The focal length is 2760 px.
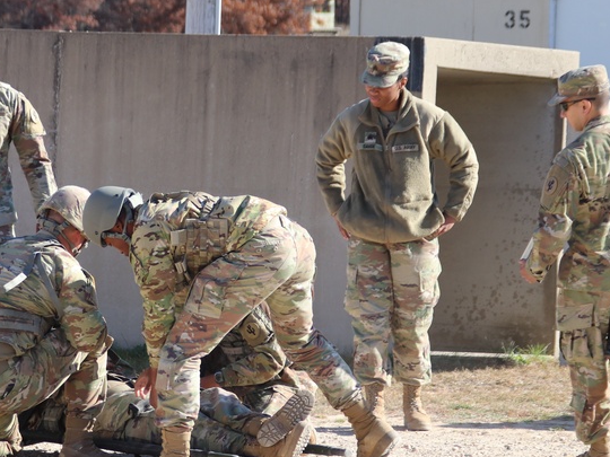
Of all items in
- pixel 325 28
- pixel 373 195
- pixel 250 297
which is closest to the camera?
pixel 250 297

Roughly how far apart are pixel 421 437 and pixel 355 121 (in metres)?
1.72

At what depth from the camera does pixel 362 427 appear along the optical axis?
11.9 metres

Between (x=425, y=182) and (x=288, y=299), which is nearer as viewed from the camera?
(x=288, y=299)

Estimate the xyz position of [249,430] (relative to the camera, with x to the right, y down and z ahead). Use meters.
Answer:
(-0.24, 0.89, 12.06)

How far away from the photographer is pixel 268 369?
41.7 ft

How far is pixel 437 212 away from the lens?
47.7 ft

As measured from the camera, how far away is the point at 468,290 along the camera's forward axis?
69.7 ft

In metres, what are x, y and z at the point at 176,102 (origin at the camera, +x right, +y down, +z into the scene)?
(-0.91, -0.90, 19.65)

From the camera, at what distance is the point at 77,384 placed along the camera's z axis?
40.3 ft

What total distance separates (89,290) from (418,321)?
3.13 meters

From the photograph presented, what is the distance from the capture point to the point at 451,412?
16.4 meters

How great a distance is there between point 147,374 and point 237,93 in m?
7.98

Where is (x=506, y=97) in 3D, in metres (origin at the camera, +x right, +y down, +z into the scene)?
(1.49, -0.97, 20.49)

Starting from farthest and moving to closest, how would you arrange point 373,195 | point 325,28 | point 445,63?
1. point 325,28
2. point 445,63
3. point 373,195

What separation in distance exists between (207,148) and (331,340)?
65.7 inches

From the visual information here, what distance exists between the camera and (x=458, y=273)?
21.4m

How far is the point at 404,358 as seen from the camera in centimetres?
1475

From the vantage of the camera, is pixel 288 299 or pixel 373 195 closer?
pixel 288 299

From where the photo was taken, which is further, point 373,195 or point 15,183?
point 15,183

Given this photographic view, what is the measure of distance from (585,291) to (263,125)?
7340 mm

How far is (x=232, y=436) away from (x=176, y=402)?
988mm

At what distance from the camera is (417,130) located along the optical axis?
1443 centimetres
